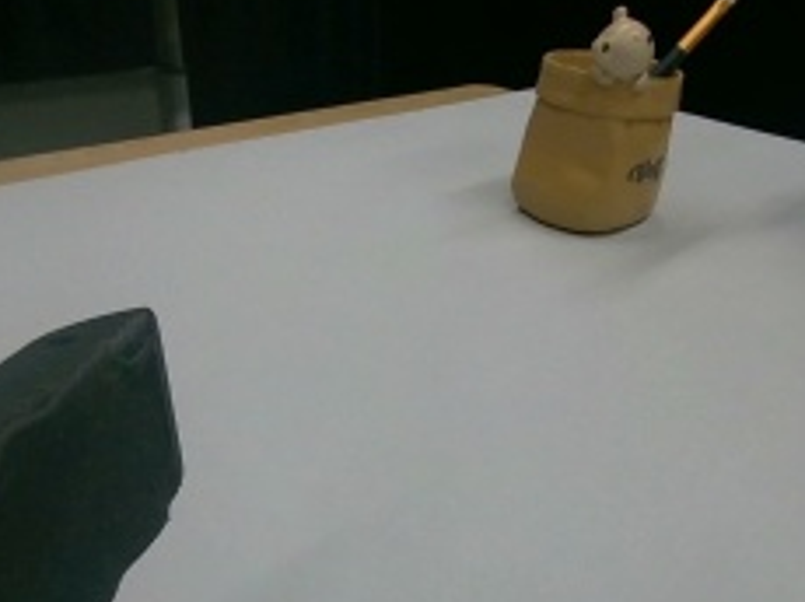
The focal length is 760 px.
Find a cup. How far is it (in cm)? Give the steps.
Position in the image: (596, 134)
Endpoints: (574, 228), (612, 83)
Apparent size = √((612 - 574)² + (228 - 83)²) = 150 px
Actual size ≈ 7.1 cm
Depth = focal length · actual size / apparent size = 760 · 7.1 / 150 = 36.0 cm
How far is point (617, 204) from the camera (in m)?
0.382
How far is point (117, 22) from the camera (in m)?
1.617
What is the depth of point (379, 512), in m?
0.203
